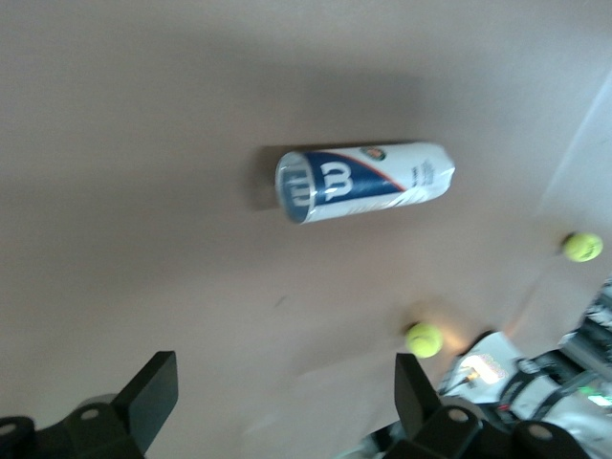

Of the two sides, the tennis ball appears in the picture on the right.
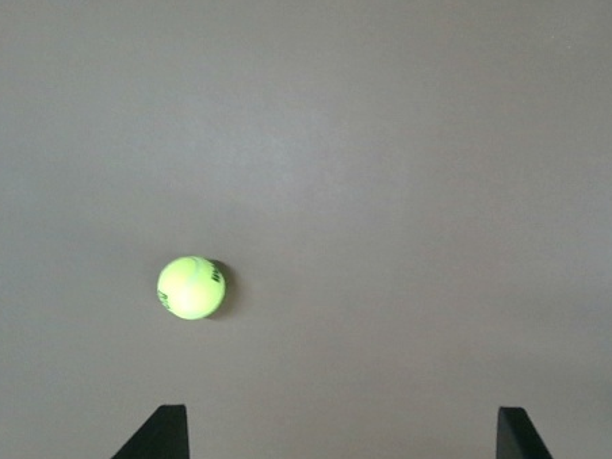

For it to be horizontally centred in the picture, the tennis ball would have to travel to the right.
